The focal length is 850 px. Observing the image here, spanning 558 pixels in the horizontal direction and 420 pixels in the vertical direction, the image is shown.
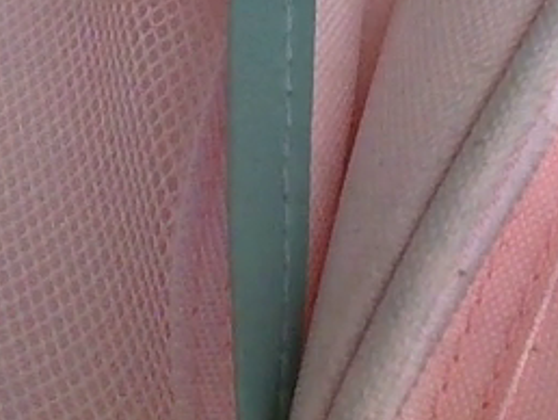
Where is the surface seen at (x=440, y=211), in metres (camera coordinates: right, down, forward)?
(0.016, 0.000, 0.084)

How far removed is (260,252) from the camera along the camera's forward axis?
0.088 meters

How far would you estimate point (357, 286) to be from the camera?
8.4 centimetres

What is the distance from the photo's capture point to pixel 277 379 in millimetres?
85

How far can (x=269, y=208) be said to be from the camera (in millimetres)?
91

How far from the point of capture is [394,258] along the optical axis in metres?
0.083

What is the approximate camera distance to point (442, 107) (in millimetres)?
90

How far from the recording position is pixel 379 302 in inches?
3.21

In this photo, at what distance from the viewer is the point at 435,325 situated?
0.264ft

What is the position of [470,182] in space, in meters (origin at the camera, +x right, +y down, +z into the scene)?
(0.019, -0.003, 0.084)

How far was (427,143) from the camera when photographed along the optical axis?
0.290ft

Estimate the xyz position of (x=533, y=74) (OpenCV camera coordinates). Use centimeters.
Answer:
(2.6, -1.4, 8.8)
